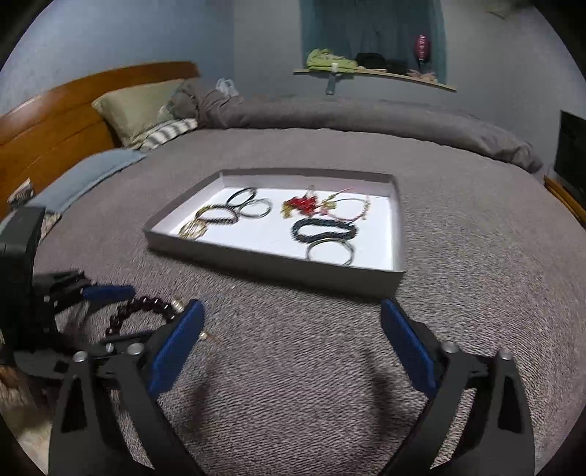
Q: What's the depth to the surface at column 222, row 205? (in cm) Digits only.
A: 31.9
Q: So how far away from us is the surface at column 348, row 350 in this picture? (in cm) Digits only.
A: 13.4
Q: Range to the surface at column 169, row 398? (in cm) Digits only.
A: 11.0
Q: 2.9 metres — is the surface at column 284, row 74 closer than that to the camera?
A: Yes
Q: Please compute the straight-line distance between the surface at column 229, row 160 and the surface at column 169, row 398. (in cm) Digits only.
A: 51.5
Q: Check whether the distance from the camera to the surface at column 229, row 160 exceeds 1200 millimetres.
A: No
